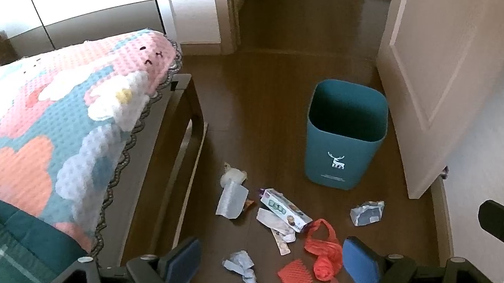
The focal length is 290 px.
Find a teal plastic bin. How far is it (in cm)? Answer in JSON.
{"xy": [348, 114], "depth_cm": 90.5}
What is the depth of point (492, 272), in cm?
56.1
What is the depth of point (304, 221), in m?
0.845
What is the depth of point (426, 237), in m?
0.859
